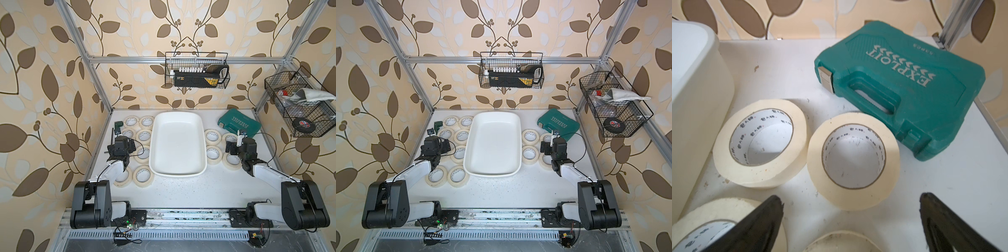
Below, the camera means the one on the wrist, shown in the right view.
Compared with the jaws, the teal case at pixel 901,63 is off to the right.
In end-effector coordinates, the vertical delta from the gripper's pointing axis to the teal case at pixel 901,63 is 0.067 metres up.
